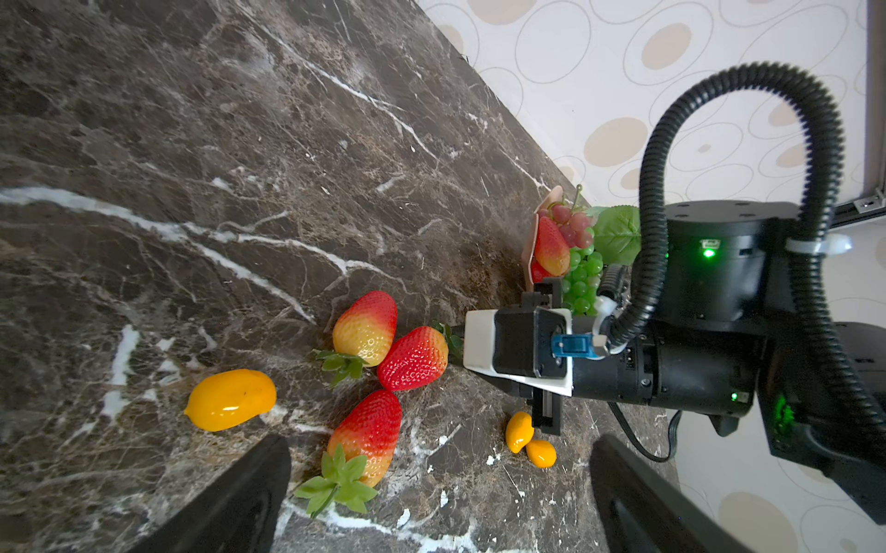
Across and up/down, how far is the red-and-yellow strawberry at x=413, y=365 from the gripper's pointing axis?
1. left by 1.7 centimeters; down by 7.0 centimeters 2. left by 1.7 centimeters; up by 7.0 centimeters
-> 1
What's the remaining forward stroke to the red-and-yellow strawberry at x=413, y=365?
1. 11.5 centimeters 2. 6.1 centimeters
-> 1
